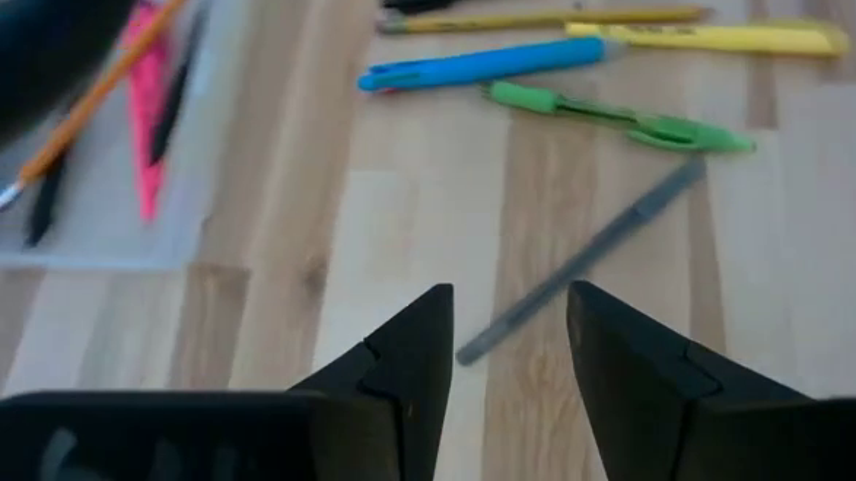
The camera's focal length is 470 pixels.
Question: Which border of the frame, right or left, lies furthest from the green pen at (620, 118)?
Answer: left

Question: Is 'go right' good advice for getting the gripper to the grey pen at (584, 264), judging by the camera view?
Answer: yes

